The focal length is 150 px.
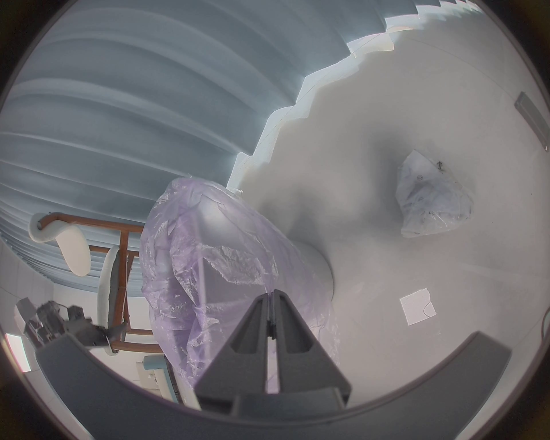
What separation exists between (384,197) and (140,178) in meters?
0.752

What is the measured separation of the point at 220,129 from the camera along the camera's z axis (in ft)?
1.297

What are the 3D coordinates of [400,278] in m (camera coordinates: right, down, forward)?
(0.186, 0.087, 0.171)

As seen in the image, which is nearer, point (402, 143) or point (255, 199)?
point (402, 143)

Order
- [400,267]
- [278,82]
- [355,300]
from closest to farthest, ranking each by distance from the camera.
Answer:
[400,267] < [355,300] < [278,82]

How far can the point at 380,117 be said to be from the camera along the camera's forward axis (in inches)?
9.00

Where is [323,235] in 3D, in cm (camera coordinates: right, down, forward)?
(10.0, 3.2, 29.6)

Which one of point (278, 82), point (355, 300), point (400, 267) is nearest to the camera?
point (400, 267)

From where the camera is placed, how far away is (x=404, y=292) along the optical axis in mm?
161

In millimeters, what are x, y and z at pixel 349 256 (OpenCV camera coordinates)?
(135, 66, 249)

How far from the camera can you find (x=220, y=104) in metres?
0.356

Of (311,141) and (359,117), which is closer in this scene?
(359,117)

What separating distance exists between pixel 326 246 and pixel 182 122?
48.9 cm

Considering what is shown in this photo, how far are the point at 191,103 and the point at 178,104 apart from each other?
3.5 centimetres

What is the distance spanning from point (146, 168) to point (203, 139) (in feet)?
0.833

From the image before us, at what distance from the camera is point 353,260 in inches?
9.56

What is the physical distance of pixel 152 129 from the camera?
348mm

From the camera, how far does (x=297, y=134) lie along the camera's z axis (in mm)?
391

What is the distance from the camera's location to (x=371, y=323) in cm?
18.3

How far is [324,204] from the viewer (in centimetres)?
30.5

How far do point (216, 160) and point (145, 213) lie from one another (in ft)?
1.521

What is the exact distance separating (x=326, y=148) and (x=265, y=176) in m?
0.204

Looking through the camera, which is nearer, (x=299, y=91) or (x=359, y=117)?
(x=359, y=117)
